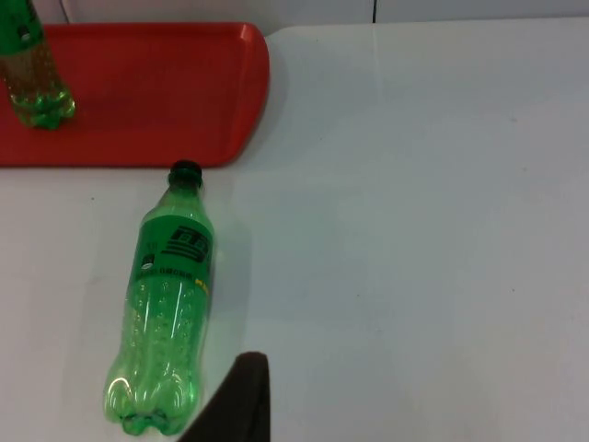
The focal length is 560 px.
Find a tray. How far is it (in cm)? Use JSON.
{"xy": [167, 92], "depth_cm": 65.0}
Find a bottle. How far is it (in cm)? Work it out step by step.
Position in the image: (152, 389)
Edges: (127, 290), (208, 308)
Apparent size = √((208 - 127)² + (308 - 290)²) = 83 px
Actual size ≈ 6.1 cm
Distance = focal length · actual size / apparent size = 560 · 6.1 / 83 = 41.2 cm
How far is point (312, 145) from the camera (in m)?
0.59
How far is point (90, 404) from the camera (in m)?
0.42
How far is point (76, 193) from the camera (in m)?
0.56
